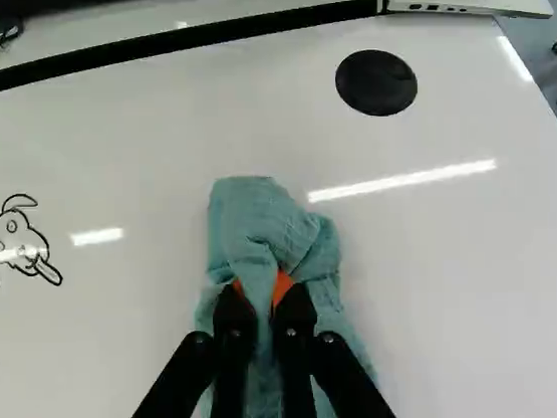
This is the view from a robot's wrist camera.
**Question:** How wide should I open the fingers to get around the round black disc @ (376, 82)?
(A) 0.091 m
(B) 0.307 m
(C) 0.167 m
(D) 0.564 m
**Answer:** A

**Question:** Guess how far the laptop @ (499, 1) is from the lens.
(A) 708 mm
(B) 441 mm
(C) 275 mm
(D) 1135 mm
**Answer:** C

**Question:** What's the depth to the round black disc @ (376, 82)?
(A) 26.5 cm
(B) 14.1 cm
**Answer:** A

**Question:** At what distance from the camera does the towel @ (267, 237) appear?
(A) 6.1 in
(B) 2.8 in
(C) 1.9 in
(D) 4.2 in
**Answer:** A

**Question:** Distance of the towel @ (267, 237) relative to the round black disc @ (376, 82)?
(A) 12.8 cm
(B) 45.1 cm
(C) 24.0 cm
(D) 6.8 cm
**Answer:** C

